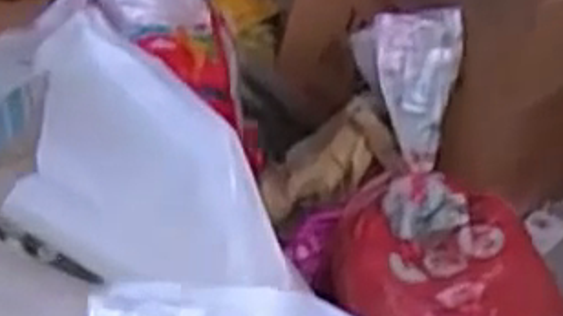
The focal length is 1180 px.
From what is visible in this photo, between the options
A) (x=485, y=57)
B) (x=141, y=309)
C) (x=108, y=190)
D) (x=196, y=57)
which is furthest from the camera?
(x=485, y=57)

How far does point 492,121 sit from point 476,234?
0.166 metres

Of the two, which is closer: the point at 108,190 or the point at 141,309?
the point at 141,309

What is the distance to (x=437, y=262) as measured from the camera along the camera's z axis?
128.6 cm

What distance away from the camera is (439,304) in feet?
4.079

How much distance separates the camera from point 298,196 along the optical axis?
1.322 meters

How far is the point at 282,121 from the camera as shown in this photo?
1.584m

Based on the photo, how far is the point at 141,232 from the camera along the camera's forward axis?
0.948 meters

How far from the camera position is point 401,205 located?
4.374 ft

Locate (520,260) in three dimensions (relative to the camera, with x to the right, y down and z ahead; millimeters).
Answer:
(271, 117, 1324)

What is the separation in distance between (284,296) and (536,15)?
0.828 m

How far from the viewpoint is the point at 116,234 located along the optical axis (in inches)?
37.10

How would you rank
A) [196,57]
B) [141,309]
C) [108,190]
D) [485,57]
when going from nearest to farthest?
[141,309]
[108,190]
[196,57]
[485,57]

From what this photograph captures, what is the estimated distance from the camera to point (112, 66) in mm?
955

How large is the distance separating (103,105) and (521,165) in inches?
26.21

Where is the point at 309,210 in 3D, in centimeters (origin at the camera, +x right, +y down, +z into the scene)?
(3.2, 6.0, 133.8)

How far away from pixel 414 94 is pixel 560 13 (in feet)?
0.775

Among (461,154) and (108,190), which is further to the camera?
(461,154)

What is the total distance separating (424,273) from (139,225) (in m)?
0.429

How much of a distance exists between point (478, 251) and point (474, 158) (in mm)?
194

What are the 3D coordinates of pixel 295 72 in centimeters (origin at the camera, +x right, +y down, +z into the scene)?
(1.8, -11.2, 154.3)

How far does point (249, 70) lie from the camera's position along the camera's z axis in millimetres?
1527
